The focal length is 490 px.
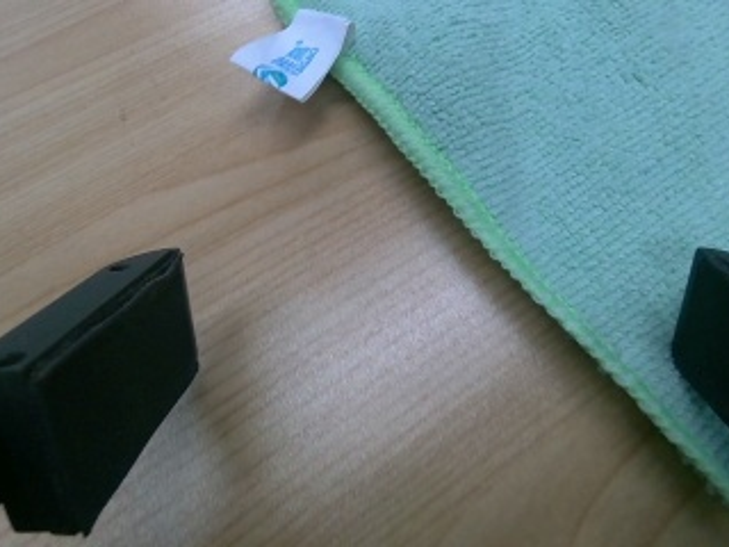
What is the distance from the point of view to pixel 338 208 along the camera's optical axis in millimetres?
113

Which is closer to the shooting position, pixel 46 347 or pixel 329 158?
pixel 46 347

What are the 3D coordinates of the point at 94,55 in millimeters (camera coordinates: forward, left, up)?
(140, 73, 60)

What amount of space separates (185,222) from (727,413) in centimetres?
11.1

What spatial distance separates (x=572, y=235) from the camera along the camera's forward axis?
9.2 cm

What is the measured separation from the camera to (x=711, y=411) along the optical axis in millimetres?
78

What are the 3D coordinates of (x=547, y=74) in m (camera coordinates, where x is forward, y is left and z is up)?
(0.105, -0.040, 0.044)

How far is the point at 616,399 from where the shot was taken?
90 millimetres

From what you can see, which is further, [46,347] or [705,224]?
[705,224]

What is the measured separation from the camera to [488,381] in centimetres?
9.5

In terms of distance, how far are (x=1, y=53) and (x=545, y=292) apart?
158 mm

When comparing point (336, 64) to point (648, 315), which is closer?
point (648, 315)

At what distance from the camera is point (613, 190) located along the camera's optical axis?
0.09m

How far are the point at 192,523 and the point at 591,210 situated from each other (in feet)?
0.31

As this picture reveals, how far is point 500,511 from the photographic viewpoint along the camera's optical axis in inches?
3.39

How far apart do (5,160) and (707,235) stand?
16.0cm

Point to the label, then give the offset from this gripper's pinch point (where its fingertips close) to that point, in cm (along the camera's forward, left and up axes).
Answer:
(295, 55), offset (0.6, 3.5, 5.8)

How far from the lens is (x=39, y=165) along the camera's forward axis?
12.6 centimetres
